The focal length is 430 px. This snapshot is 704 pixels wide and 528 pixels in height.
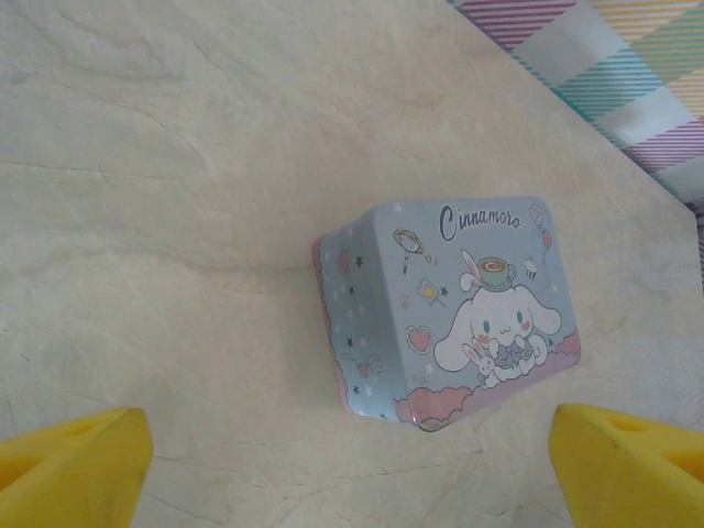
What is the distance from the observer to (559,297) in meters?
0.317

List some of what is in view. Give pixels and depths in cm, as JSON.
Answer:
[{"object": "tin", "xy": [451, 307], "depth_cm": 25.4}]

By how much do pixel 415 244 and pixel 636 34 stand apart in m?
0.426

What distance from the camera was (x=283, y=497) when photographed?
255 millimetres

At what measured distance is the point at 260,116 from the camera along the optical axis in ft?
0.974

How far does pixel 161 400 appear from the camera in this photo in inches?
9.06

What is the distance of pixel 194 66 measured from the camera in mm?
277

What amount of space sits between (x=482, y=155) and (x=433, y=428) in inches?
11.39

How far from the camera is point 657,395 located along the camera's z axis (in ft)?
1.721

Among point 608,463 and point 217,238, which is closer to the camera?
point 608,463

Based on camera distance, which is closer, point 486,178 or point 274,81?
point 274,81

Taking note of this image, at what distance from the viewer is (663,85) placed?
0.519m

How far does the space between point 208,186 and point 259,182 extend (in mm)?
34

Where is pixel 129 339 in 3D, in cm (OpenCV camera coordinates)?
(-11.5, 3.9, 22.8)

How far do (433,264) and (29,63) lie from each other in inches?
9.66

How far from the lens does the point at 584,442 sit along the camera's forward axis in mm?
81

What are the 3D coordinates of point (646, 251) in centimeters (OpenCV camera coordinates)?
(41.2, -1.9, 58.7)

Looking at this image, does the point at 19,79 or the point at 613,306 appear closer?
the point at 19,79
